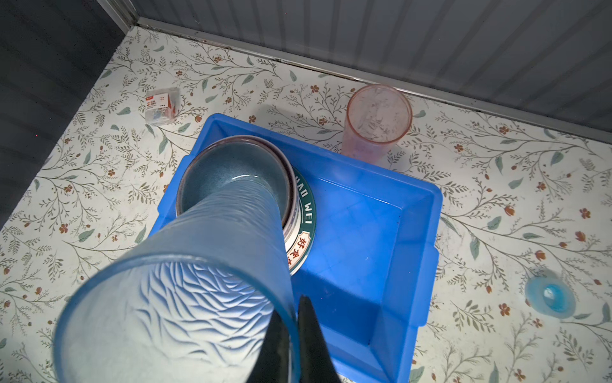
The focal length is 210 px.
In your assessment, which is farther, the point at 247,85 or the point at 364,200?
the point at 247,85

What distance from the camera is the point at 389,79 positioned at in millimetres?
467

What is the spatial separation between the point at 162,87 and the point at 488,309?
72.9cm

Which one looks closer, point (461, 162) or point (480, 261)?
point (480, 261)

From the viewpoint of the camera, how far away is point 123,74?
1.647ft

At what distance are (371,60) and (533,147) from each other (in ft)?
1.106

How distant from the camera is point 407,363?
0.790 feet

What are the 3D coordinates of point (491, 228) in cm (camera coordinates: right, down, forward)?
(33.3, 6.7, 36.1)

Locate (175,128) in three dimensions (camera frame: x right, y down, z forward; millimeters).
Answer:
(-252, -115, 455)

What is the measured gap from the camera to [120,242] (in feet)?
1.312

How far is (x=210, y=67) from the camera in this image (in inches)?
19.35

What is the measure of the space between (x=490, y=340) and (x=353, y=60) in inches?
20.68

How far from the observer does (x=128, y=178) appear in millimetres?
432

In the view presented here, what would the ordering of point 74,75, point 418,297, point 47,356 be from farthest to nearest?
1. point 74,75
2. point 47,356
3. point 418,297

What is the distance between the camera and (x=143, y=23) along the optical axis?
56.3cm

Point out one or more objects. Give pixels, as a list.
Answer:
- pink tumbler [374, 122]

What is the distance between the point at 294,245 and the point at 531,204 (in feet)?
1.354

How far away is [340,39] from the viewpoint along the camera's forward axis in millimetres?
439
